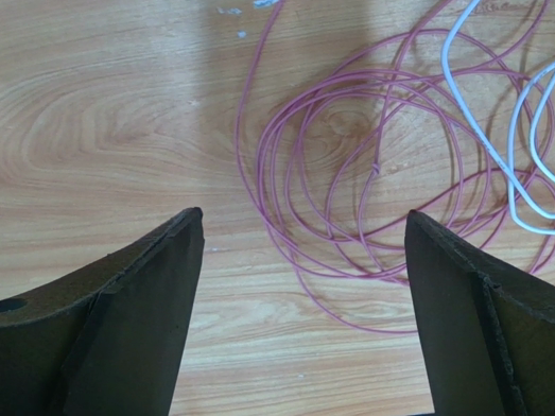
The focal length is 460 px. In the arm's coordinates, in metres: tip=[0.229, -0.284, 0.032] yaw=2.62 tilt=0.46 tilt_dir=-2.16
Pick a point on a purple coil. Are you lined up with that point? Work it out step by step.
Purple coil: pixel (373, 161)
Spot straight below the gripper: (301, 181)
Error right in the picture ≈ 0.027 m
Error up in the picture ≈ 0.009 m
Picture right, in the arm's axes = (cos(yaw), sin(yaw)) = (cos(2.62), sin(2.62)) = (-0.867, 0.498)
Picture up, in the arm's axes = (-sin(yaw), cos(yaw)) = (-0.498, -0.867)
Move = error right × picture right + error up × picture up = 0.027 × (-0.867, 0.498) + 0.009 × (-0.498, -0.867) = (-0.028, 0.006) m
Target = tip + move = (0.229, -0.284) + (-0.028, 0.006) = (0.201, -0.278) m
Length of the move = √((-0.028)² + 0.006²) = 0.029 m
Lined up (within 0.02 m)? 0.029 ≥ 0.02, so no
